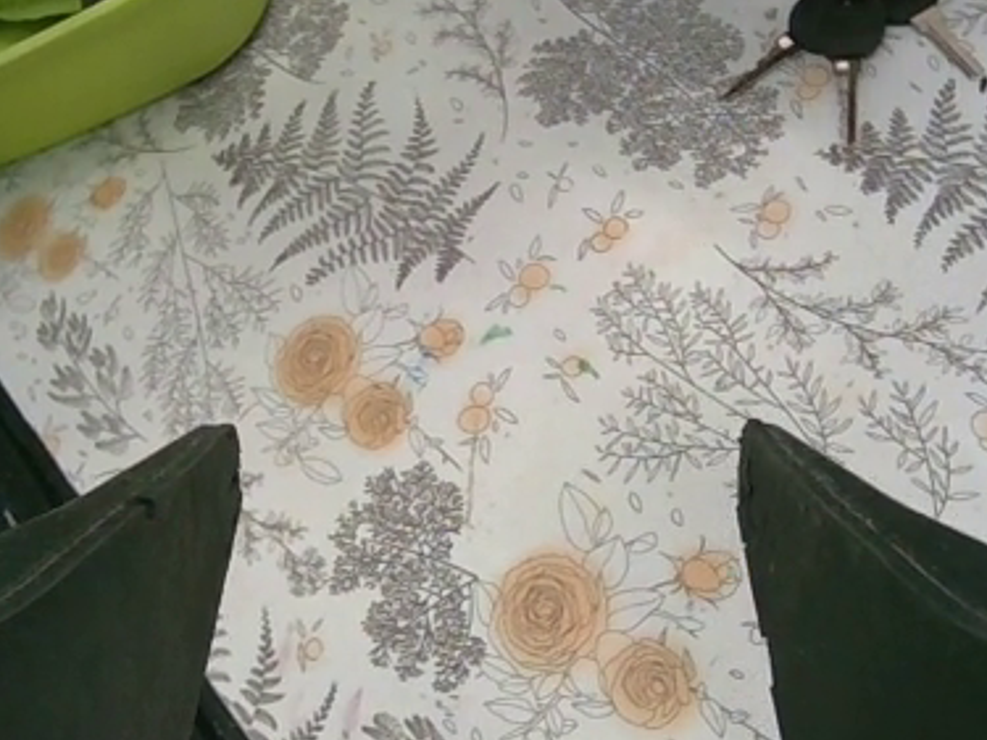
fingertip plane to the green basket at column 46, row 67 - 0.312 m.
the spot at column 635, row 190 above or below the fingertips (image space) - Above.
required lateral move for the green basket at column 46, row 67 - Left.
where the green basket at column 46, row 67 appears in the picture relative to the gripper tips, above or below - Above.
